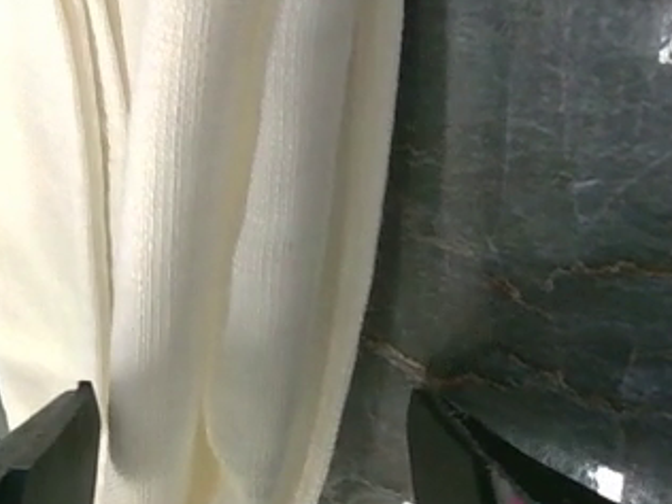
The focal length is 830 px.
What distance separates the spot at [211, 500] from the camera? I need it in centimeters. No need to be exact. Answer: 15 cm
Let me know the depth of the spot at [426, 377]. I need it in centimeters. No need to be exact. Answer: 15 cm
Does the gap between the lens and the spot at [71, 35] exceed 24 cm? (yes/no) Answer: No
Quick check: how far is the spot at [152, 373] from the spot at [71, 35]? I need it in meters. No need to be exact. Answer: 0.08 m
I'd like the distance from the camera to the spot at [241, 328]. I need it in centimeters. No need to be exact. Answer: 13 cm
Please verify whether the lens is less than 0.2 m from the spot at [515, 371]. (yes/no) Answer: Yes
